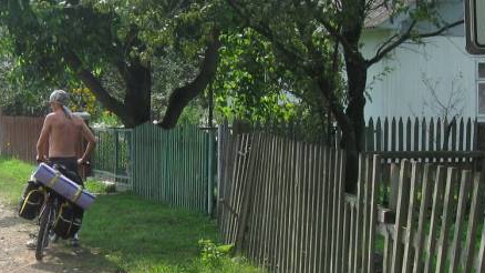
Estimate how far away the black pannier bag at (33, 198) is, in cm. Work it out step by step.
Endpoints: (38, 183), (25, 219)
Actual span ≈ 37.9 cm
Apparent span = √((38 − 25)² + (219 − 183)²) = 38 px
Focal length ≈ 1070 px
Distance from the camera = focal length × actual span ÷ apparent span = 1070 × 37.9 ÷ 38 = 1067.2 cm
